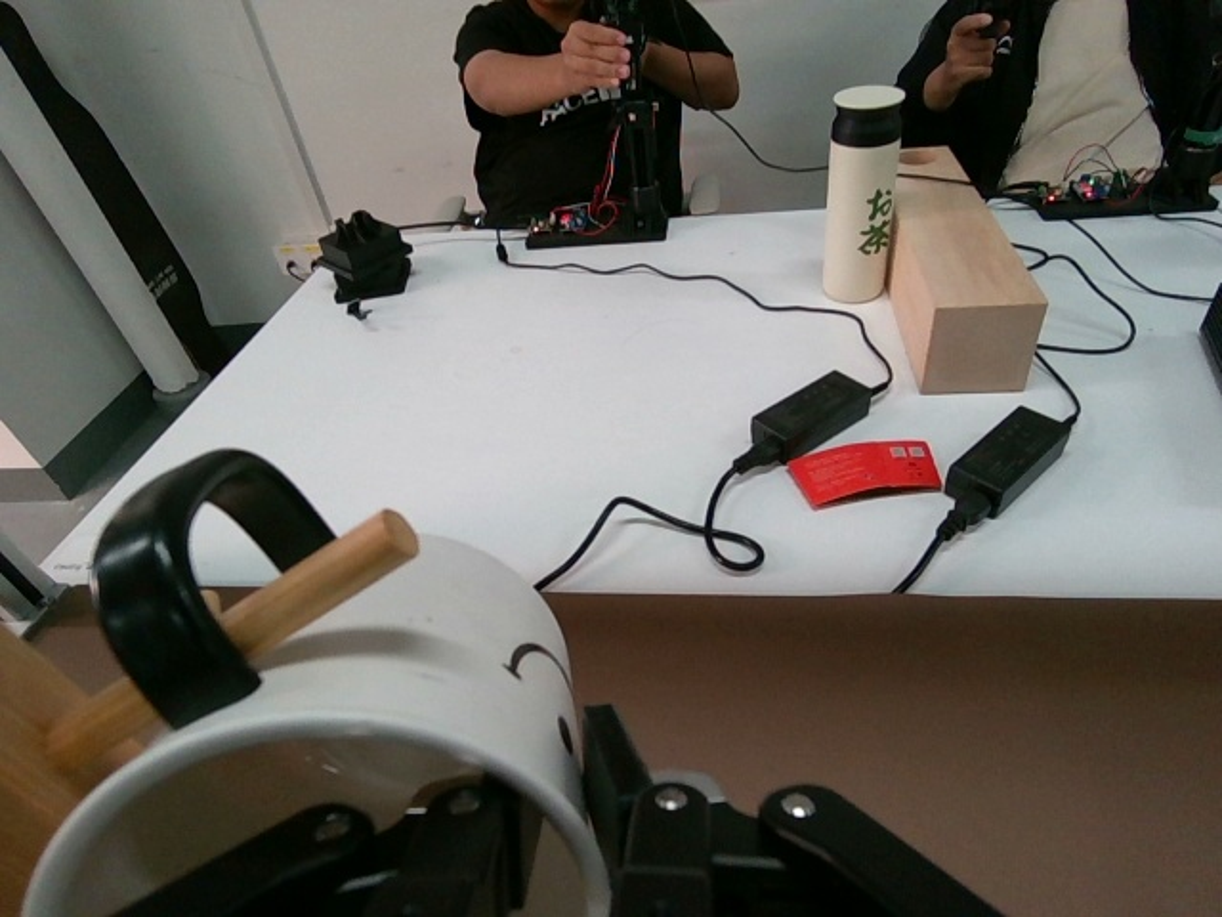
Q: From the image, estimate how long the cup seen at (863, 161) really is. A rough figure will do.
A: 0.22 metres
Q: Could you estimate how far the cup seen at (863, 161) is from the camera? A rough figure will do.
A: 0.73 metres
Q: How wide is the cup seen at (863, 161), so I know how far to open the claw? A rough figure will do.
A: 0.06 metres
